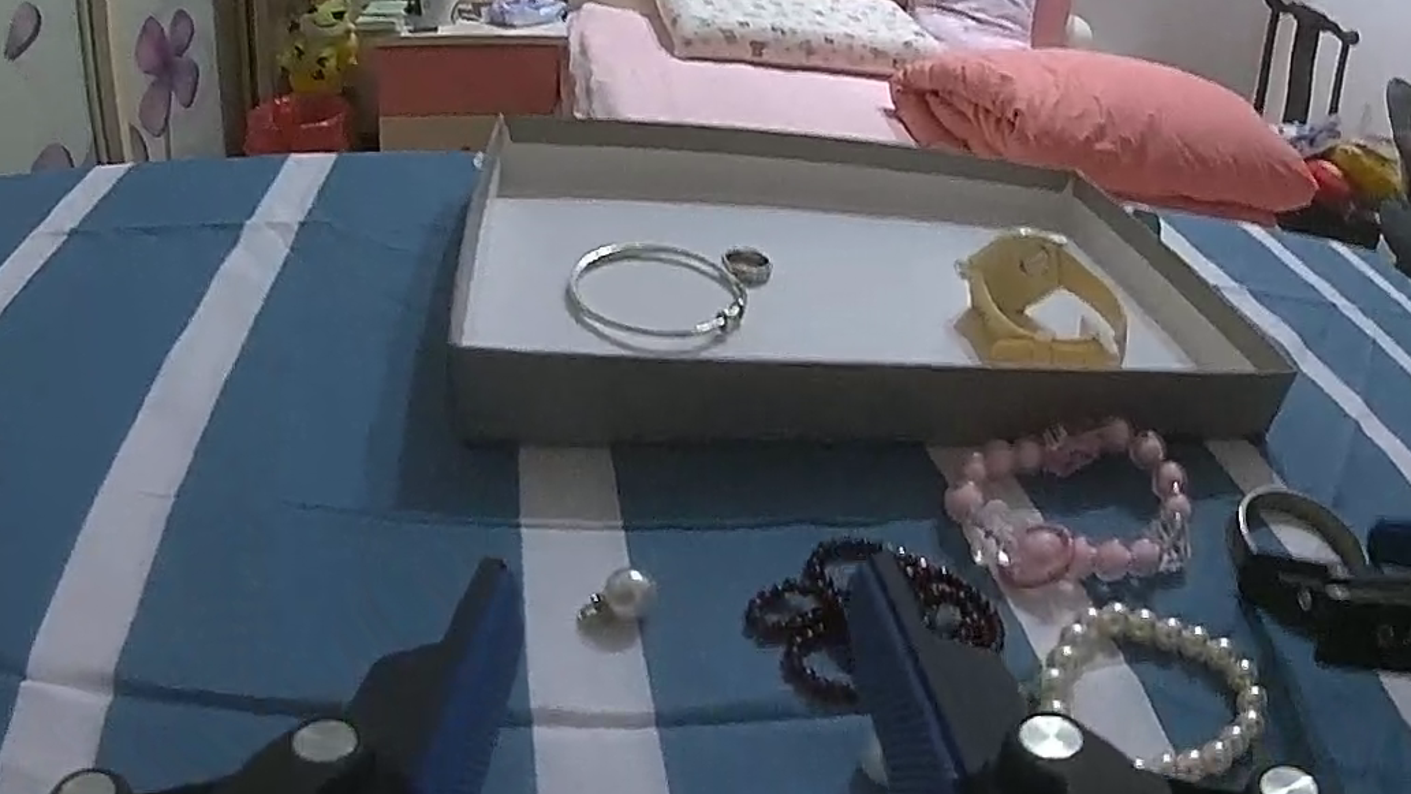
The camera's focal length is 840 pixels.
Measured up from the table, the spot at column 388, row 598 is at 0.0 centimetres.
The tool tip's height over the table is 6.5 centimetres.
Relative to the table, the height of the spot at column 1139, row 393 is 2.7 centimetres.
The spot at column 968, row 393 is 2.5 centimetres above the table.
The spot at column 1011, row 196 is 1.6 centimetres above the table.
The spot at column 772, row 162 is 1.9 centimetres above the table.
